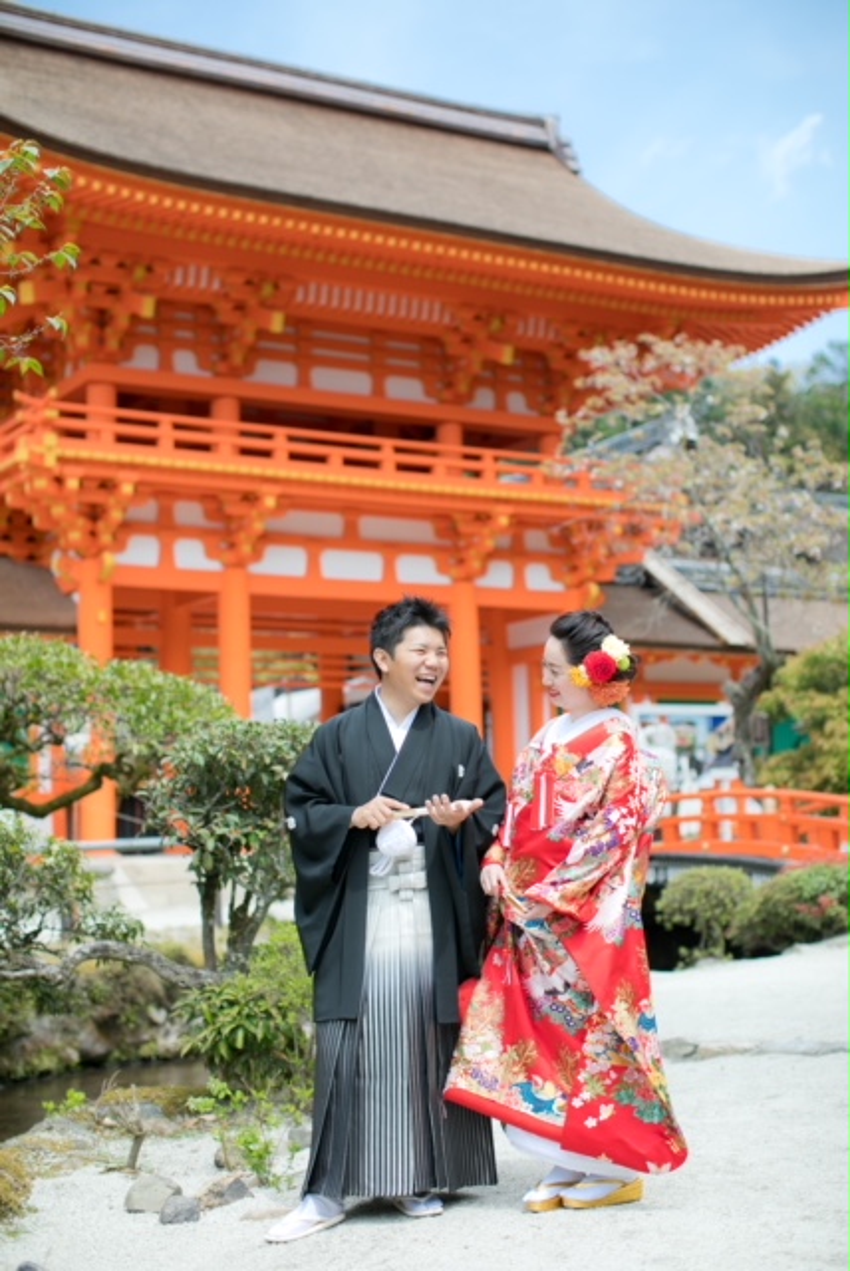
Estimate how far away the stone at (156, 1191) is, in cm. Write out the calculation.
Edges: (126, 1193), (181, 1193)
Real size ≈ 17.5 cm
Size in pixels = 181 − 126 = 55 px
Focal length ≈ 1540 px
Depth = focal length × real size ÷ size in pixels = 1540 × 17.5 ÷ 55 = 490.0 cm
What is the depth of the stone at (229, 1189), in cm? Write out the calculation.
Edges: (201, 1203), (249, 1185)
Real size ≈ 15.9 cm
Size in pixels = √((249 − 201)² + (1203 − 1185)²) = 51 px
Depth = focal length × real size ÷ size in pixels = 1540 × 15.9 ÷ 51 = 480.1 cm
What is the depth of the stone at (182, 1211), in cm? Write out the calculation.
Edges: (160, 1210), (201, 1210)
Real size ≈ 12.4 cm
Size in pixels = 201 − 160 = 41 px
Depth = focal length × real size ÷ size in pixels = 1540 × 12.4 ÷ 41 = 465.8 cm
